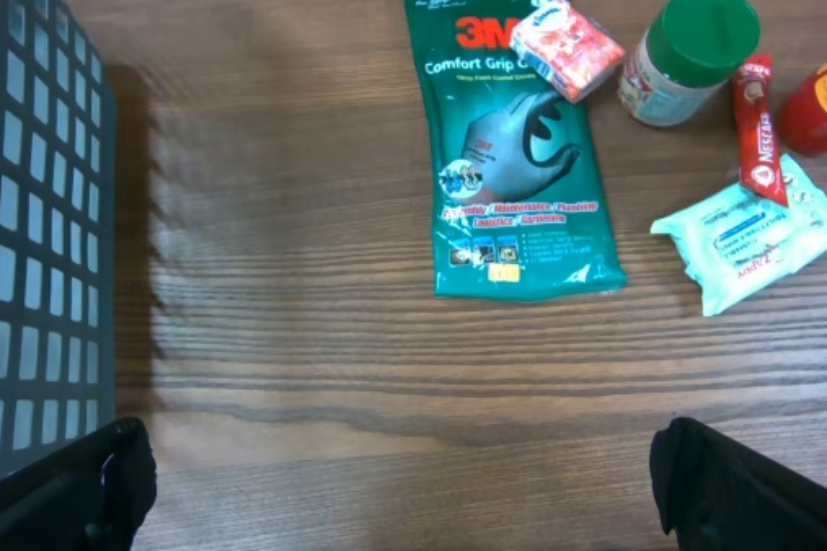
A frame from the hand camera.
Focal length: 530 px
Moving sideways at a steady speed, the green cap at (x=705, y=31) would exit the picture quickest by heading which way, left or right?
right

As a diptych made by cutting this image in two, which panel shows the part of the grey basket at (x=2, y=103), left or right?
left

